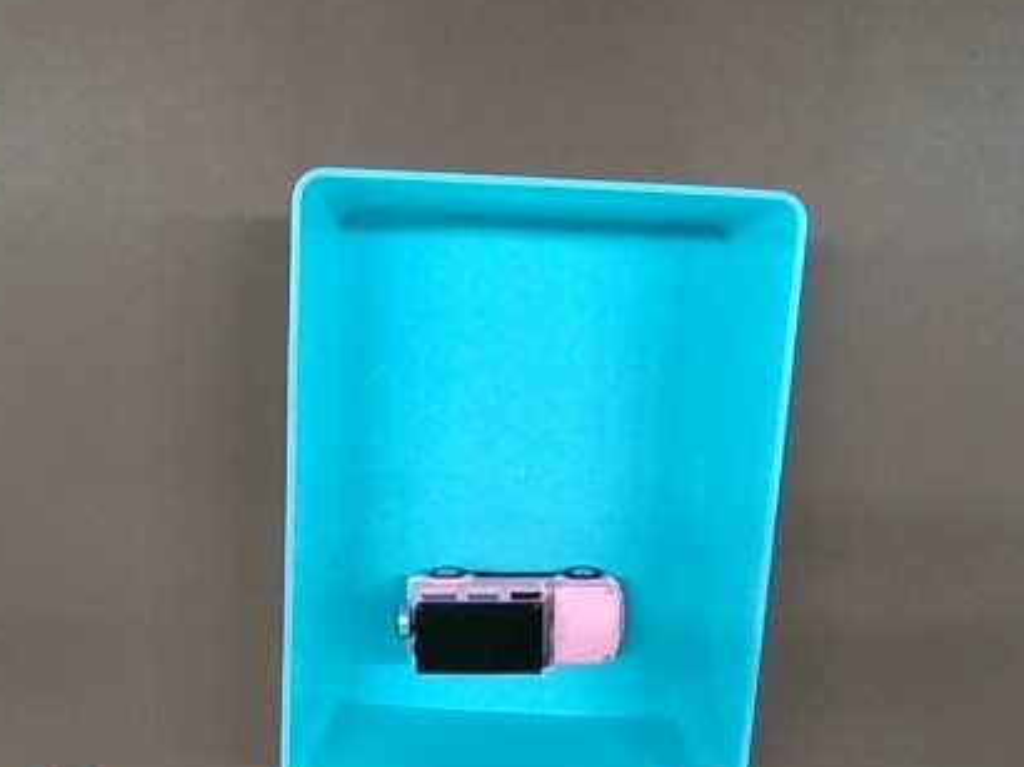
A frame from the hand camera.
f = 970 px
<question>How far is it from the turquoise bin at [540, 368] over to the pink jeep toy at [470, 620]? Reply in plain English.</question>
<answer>~0.15 metres</answer>
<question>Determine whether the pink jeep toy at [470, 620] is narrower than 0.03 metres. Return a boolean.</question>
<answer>false</answer>
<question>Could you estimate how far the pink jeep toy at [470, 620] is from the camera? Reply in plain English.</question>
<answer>It's 0.54 metres away.</answer>
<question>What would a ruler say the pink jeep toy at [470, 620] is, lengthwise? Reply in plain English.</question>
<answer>0.13 metres, roughly.</answer>
